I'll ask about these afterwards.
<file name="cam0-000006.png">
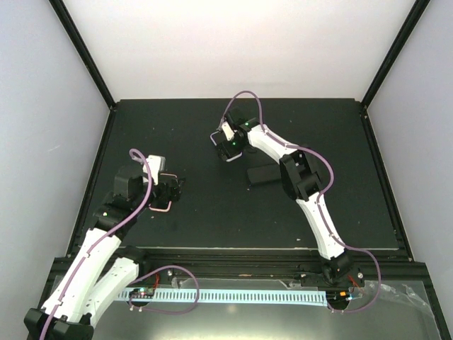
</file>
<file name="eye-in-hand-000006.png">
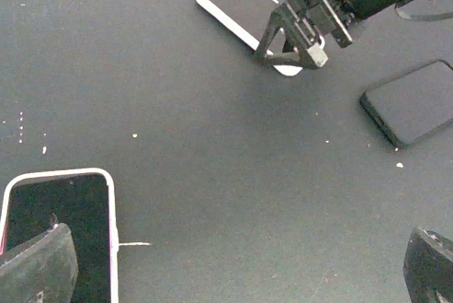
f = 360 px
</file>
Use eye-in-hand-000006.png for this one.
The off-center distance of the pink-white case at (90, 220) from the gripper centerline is 4.4 inches to the left.
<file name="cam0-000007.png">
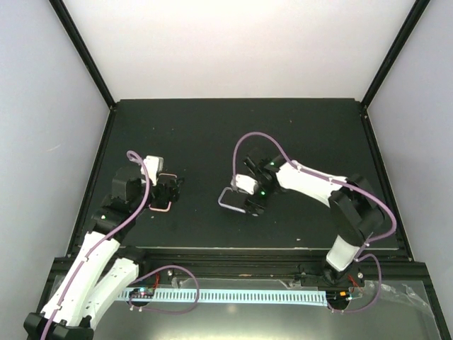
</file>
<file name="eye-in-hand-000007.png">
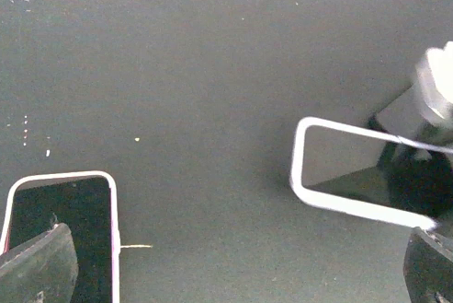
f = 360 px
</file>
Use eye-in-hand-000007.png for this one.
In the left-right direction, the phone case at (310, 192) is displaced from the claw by 2.4 inches to the right.
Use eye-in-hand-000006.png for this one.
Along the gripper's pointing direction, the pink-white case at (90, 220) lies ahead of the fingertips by 5.3 inches.
